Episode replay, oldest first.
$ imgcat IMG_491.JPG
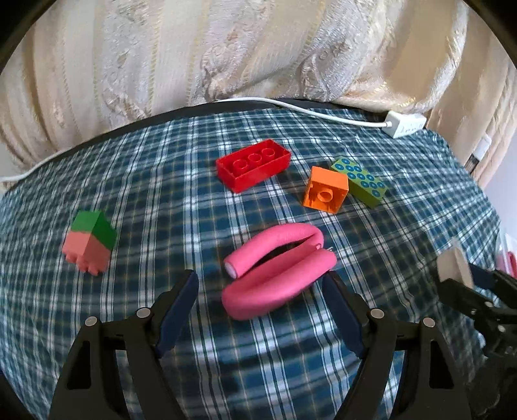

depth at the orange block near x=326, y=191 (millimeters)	147
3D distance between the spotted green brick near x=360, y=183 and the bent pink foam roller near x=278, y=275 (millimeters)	124
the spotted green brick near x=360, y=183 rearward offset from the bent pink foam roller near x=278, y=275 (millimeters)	61
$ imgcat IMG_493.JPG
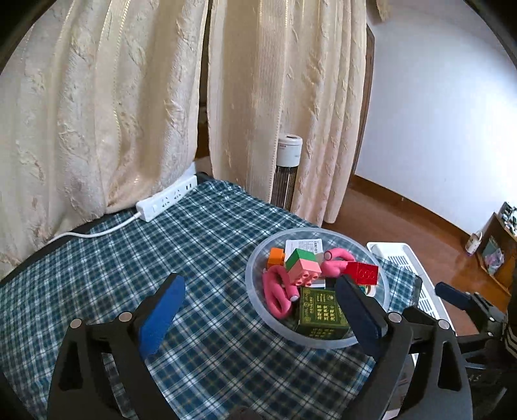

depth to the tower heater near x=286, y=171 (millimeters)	690
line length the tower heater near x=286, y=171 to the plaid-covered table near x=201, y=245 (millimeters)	452
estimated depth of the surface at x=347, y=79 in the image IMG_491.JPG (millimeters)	233
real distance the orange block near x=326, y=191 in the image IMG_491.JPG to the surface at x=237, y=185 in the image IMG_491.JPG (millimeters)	72
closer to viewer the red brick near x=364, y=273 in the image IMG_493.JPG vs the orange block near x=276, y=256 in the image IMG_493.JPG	red brick
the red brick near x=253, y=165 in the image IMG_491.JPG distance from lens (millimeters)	170
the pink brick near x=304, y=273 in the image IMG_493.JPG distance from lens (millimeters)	237
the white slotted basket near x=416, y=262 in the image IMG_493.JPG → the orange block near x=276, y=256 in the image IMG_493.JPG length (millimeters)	550
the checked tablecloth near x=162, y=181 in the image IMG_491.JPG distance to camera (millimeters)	178
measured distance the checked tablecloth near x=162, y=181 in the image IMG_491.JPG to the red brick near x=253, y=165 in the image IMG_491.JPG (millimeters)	93
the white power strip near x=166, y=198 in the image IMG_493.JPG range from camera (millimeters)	431
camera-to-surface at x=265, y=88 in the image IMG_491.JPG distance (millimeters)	284
